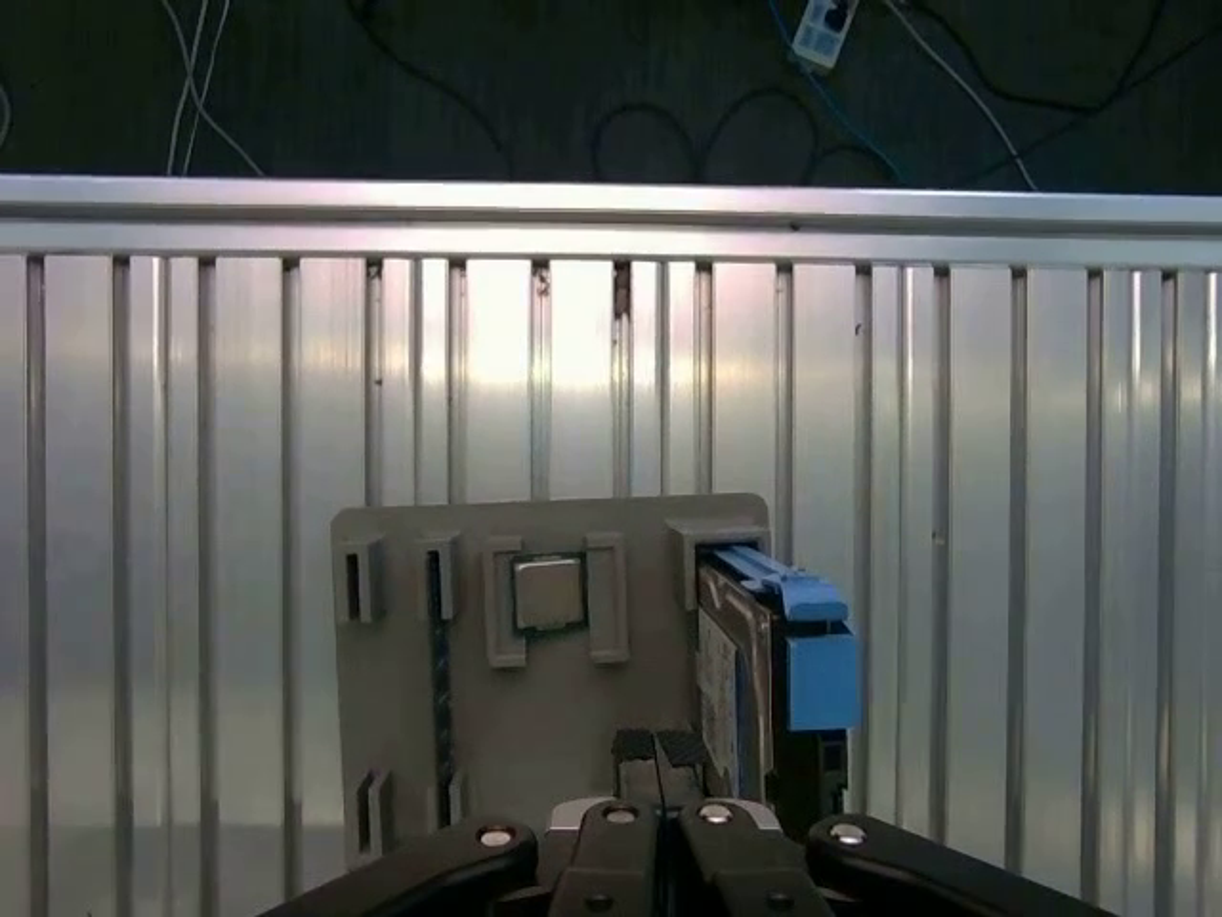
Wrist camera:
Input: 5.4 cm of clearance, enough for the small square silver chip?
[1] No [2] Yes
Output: 2
